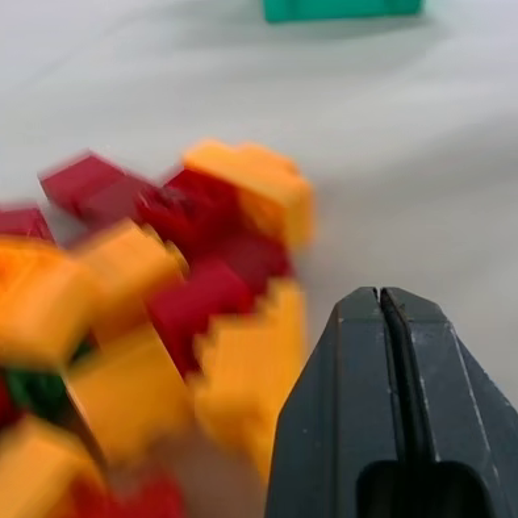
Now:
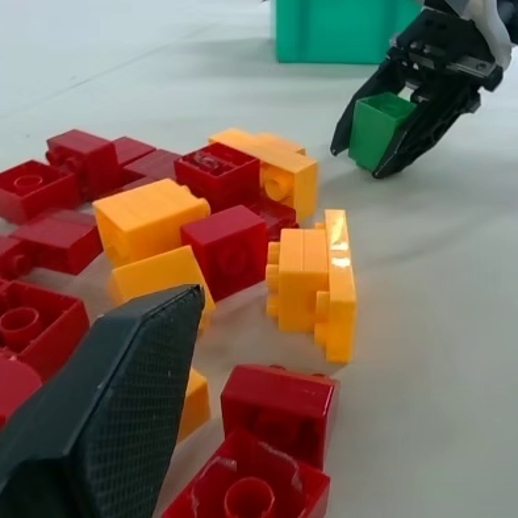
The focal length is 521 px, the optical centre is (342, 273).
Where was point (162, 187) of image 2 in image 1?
[127, 241]
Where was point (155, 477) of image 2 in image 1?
on the gripper
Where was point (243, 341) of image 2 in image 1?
hidden
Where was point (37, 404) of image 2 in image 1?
on the gripper
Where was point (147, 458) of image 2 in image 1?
on the gripper
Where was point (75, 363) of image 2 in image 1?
on the gripper
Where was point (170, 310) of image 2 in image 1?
on the gripper
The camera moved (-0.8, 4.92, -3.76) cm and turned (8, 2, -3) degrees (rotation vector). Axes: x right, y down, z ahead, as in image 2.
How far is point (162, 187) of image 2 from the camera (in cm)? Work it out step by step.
Same point in image 1: (127, 241)
Lens distortion: small
With the camera's turn undone = (127, 241) rotated by (-8, -2, 3) degrees = (106, 302)
Parallax in y = 302 - 187 = 115 px
Pixels from centre = 302 - 273 = 29 px
Depth = (focal length * move down - pixels from centre * move ahead) / parallax = (521 * 4.92 - 29 * (-3.76)) / 115 = (2563.32 - (-109.04)) / 115 = 2672.36 / 115 = 23.2 cm
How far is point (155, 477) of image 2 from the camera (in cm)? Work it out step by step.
Same point in image 1: it moves with the camera, so can't triangulate
Depth ≈ 7.6 cm
